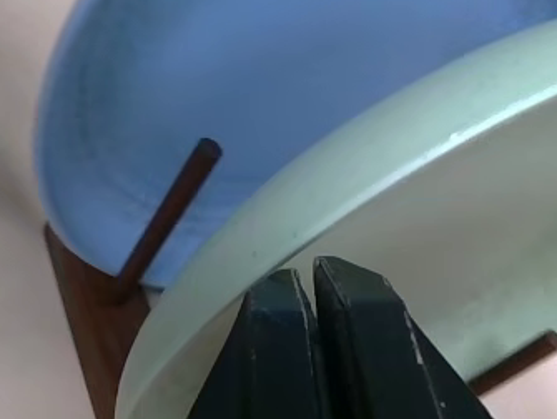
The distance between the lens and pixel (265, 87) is 21 centimetres.
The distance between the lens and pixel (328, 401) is 7 centimetres.
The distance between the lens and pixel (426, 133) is 9 centimetres.
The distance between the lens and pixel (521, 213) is 18 centimetres.
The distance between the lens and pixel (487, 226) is 17 centimetres.
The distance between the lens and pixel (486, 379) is 22 centimetres.
